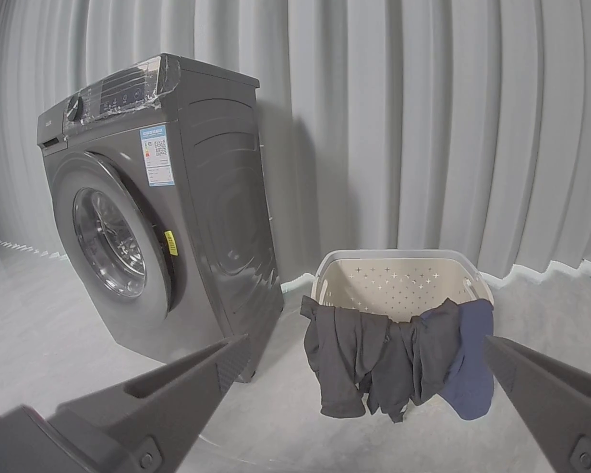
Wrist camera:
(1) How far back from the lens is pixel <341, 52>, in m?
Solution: 0.747m
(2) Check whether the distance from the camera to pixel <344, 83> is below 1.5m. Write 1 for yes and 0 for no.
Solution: 1
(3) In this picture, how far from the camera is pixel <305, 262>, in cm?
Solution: 116.6cm
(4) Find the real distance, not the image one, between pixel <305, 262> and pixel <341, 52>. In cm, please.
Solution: 88.8cm
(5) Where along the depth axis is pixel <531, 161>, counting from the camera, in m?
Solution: 0.645m
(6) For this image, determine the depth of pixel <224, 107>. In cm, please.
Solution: 57.0cm
